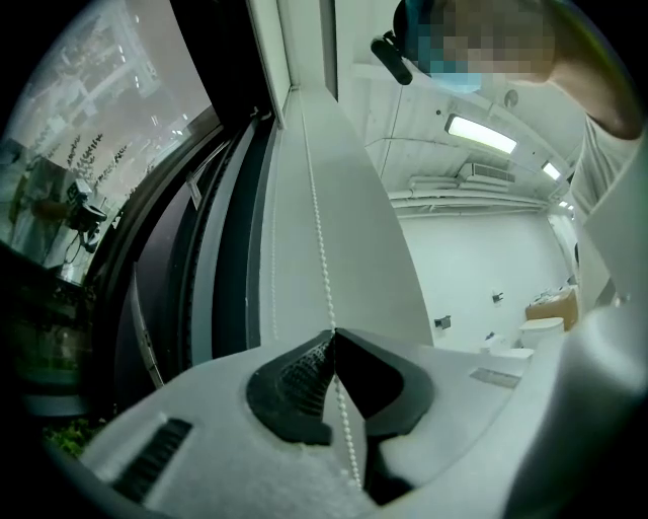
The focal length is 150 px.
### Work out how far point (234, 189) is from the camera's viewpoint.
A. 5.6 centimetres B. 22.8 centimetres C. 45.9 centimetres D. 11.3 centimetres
B

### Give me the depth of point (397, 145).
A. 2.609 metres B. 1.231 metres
B

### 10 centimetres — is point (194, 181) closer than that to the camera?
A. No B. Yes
A

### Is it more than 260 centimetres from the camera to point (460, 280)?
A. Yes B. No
B

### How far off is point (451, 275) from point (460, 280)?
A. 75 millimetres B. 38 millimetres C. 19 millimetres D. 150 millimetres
D

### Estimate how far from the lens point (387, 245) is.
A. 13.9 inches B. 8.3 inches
B

